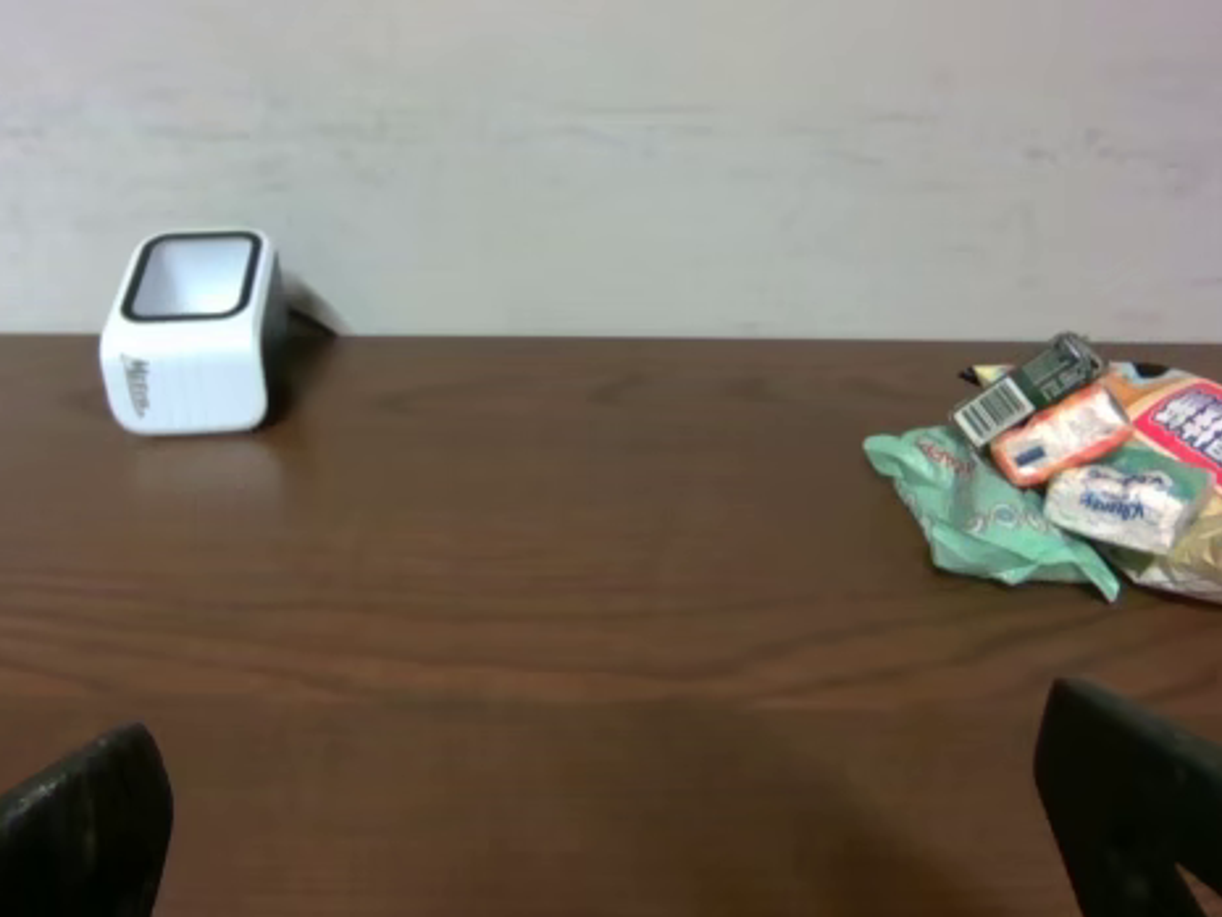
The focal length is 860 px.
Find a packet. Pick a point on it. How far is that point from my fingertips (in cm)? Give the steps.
Where the fingertips would meet: pixel (576, 782), depth ≈ 9.5 cm
Packet: pixel (992, 537), depth ≈ 36.7 cm
Ahead = object depth − fingertip depth = 36.7 − 9.5 = 27.2 cm
Right of the fingertips ≈ 17.9 cm
Down from the fingertips ≈ -0.6 cm
Straight-line distance = √(ahead² + right² + down²) = √(27.2² + 17.9² + (-0.6)²) = 32.6 cm
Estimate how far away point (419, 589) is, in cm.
37.6
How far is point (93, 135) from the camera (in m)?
0.546
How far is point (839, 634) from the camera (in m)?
0.352
